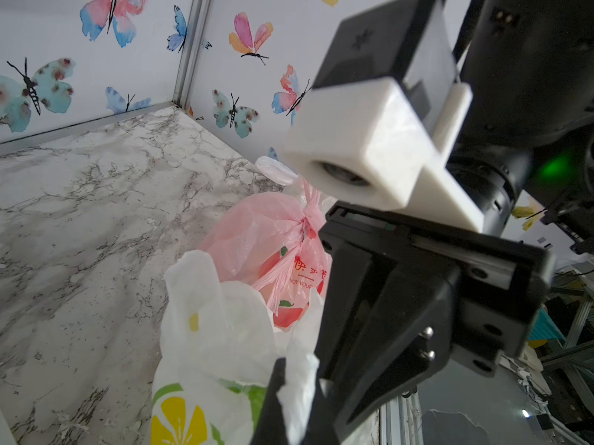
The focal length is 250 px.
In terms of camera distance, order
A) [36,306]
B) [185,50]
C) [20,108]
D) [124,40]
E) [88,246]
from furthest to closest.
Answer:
[185,50] → [124,40] → [20,108] → [88,246] → [36,306]

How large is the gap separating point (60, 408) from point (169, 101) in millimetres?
691

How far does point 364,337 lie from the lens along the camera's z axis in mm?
100

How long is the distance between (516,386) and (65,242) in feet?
3.57

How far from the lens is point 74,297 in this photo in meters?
0.30

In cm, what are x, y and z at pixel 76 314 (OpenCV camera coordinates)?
(-26.5, 10.4, 28.7)

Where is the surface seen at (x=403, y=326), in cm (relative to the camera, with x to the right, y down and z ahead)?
(4.0, 3.7, 9.6)

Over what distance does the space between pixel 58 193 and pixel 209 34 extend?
20.47 inches

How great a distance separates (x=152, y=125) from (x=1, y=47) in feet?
0.87

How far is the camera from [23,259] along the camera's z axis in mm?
292

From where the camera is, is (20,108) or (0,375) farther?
(20,108)

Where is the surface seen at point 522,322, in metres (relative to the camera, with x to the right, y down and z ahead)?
(0.081, 0.034, 0.093)

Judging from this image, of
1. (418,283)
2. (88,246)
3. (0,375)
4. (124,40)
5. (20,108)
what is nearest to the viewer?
(418,283)

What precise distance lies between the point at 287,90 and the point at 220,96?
0.20m

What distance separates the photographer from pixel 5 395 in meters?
0.22

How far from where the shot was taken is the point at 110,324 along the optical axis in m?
0.30

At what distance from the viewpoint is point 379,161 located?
59 millimetres

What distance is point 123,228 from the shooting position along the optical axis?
0.39 m

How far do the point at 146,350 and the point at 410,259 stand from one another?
33.4cm

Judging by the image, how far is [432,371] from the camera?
0.11 metres

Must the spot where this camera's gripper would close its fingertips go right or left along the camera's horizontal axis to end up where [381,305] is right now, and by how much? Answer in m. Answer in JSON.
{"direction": "right", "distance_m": 0.038}

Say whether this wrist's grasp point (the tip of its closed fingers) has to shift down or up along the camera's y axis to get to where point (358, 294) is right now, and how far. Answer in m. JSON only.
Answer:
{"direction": "up", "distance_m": 0.022}

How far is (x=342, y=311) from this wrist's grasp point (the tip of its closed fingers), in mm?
32

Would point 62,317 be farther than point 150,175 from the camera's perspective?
No

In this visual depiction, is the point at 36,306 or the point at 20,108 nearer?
the point at 36,306

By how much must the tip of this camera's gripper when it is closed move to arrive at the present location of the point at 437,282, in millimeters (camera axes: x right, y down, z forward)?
(59, -30, 6)

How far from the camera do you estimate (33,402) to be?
0.23 metres
